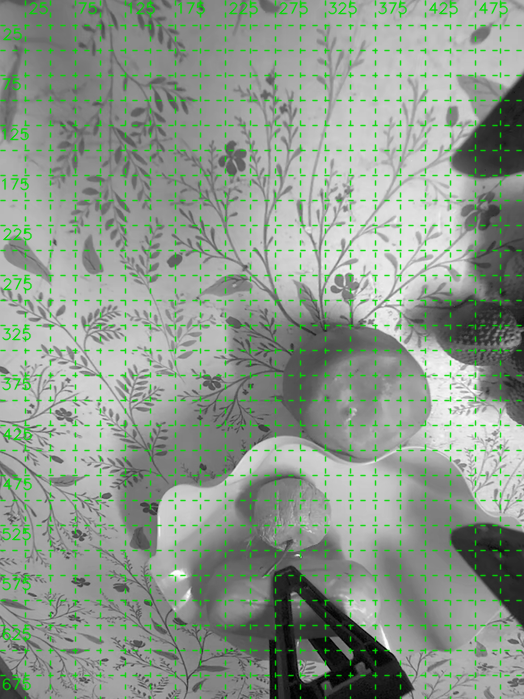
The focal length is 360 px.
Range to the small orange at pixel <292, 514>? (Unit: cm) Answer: About 24.5 cm.
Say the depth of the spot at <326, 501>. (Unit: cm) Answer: About 25.9 cm.
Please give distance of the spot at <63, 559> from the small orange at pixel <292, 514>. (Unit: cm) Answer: About 24.5 cm.
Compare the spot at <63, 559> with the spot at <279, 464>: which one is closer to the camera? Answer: The spot at <279, 464>.
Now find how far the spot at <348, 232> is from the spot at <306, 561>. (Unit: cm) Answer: About 22.7 cm.
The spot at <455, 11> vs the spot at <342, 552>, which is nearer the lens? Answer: The spot at <455, 11>.
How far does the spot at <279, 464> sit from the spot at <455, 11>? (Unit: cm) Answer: About 27.0 cm.
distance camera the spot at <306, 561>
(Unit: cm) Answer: About 25.7 cm.
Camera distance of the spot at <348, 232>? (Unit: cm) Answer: About 19.8 cm.
